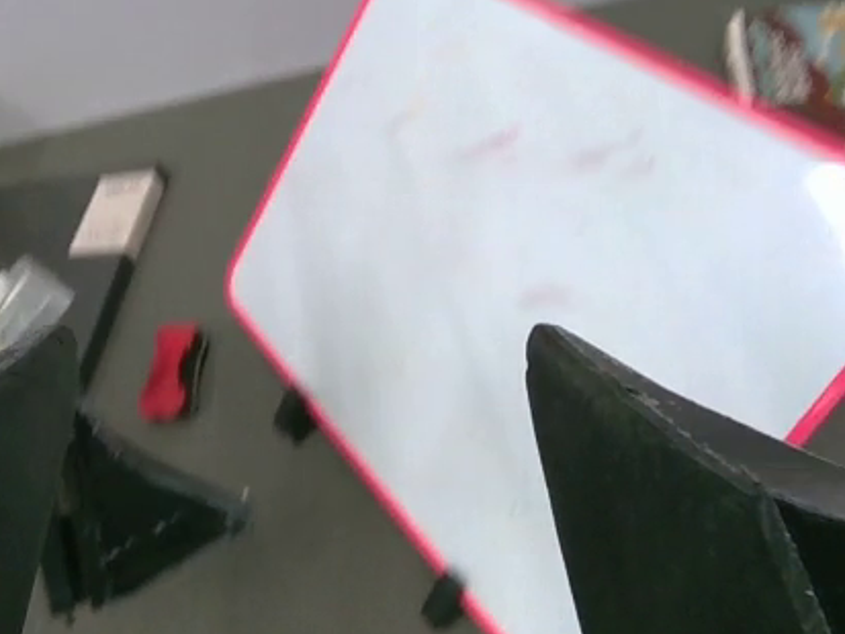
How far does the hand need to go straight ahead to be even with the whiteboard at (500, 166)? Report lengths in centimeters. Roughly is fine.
The whiteboard at (500, 166) is 23 centimeters ahead.

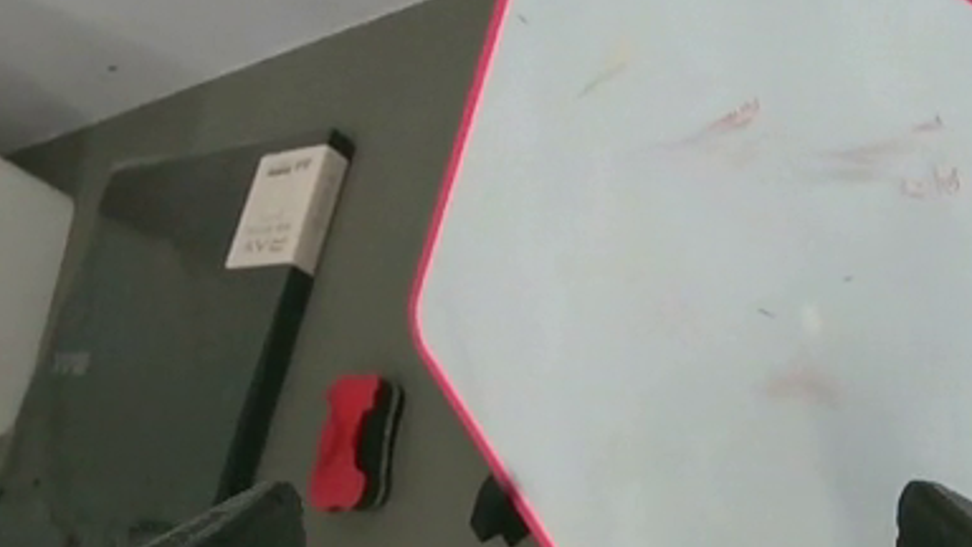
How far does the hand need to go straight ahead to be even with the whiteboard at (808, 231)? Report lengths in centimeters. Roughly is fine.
The whiteboard at (808, 231) is 15 centimeters ahead.

